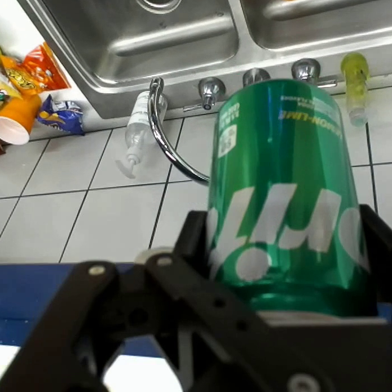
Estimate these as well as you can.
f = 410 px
The can located at (281, 154) width, in millimeters? Format: JSON
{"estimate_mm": 52}
At what distance from the camera does the can located at (281, 154) appear, in millimeters? Format: JSON
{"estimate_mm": 138}
